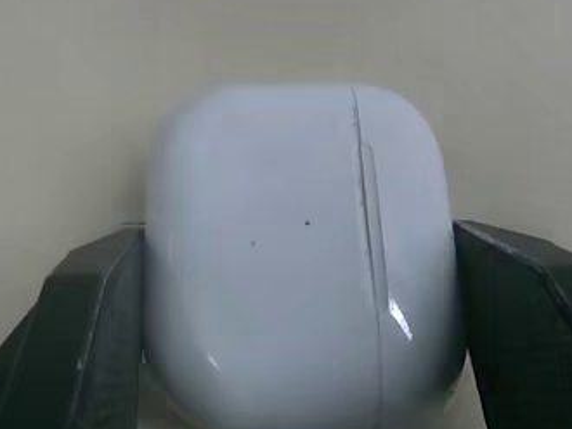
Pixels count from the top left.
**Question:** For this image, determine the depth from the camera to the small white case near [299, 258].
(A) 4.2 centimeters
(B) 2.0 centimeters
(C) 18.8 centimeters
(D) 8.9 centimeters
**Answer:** D

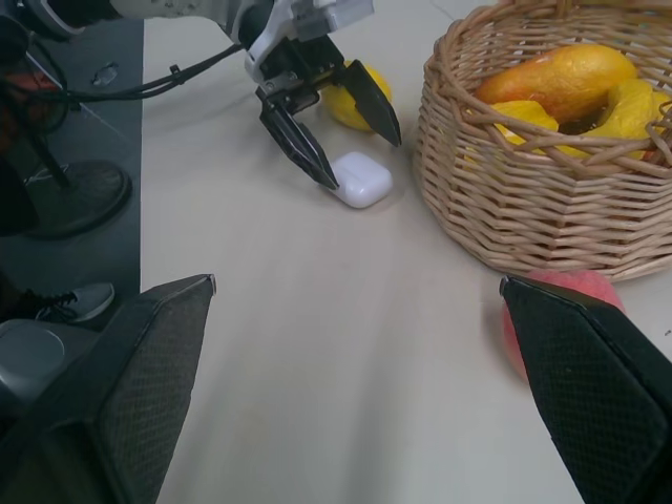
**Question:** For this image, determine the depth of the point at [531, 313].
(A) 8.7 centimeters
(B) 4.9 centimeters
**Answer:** A

